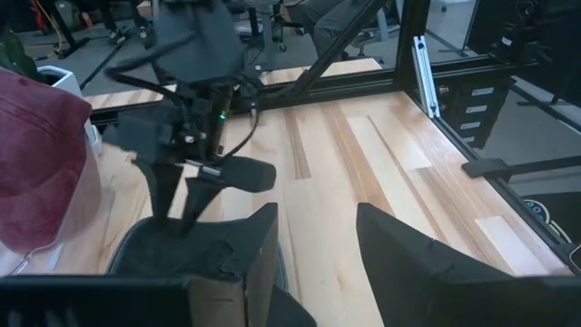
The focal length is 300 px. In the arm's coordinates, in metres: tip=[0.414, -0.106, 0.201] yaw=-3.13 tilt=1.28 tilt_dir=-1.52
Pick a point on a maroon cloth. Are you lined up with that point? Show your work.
Maroon cloth: at (45, 113)
Where the gripper would land if lowered vertically: below the picture
Error right in the picture ≈ -0.298 m
Error up in the picture ≈ 0.224 m
Picture right, in the arm's axes = (cos(yaw), sin(yaw)) = (cos(-3.13), sin(-3.13)) = (-1.000, -0.012)
Picture up, in the arm's axes = (-sin(yaw), cos(yaw)) = (0.012, -1.000)
Move = error right · picture right + error up · picture up = -0.298 · (-1.000, -0.012) + 0.224 · (0.012, -1.000) = (0.301, -0.220) m
Goal = tip + move = (0.414, -0.106) + (0.301, -0.220) = (0.715, -0.326) m
Length of the move = √(0.301² + (-0.220)²) = 0.373 m
Lined up (within 0.02 m)? 0.373 ≥ 0.02, so no
